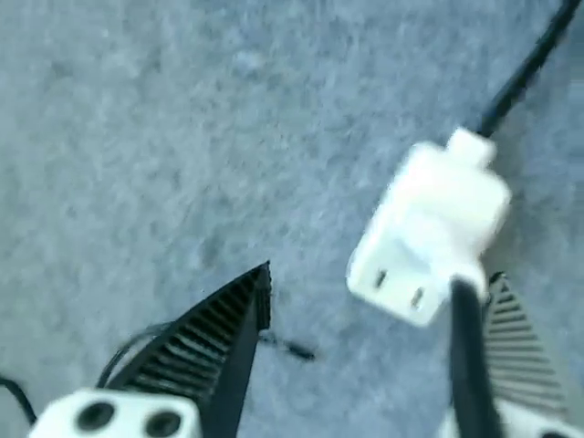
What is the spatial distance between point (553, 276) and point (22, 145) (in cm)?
24.1

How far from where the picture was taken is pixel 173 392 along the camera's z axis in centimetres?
8.2

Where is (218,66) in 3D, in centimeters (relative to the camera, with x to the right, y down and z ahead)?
(-2.8, -5.9, 15.7)

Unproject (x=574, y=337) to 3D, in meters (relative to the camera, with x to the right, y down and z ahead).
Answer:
(0.093, 0.038, 0.136)

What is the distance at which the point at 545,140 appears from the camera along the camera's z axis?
0.122 m

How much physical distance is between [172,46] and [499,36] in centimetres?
11.5

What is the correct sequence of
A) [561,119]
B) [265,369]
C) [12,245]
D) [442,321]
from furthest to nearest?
[12,245], [265,369], [442,321], [561,119]

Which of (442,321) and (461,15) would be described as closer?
(461,15)

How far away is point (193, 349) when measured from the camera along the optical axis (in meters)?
0.095

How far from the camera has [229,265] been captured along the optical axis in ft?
0.601

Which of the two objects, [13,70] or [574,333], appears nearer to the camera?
[574,333]

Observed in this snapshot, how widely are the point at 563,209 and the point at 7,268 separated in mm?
280

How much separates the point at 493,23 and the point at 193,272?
151mm

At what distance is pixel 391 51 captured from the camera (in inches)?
5.21

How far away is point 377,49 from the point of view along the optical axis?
0.134m

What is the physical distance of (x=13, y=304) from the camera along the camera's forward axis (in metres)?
0.253

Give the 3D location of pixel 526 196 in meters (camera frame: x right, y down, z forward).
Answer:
(0.073, -0.007, 0.129)

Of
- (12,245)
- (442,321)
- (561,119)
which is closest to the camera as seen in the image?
(561,119)

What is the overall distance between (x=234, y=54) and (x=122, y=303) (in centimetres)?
14.1

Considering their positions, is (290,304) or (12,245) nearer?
(290,304)

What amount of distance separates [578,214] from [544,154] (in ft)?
0.070

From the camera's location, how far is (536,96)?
12.0cm

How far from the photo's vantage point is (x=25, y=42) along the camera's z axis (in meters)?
0.188
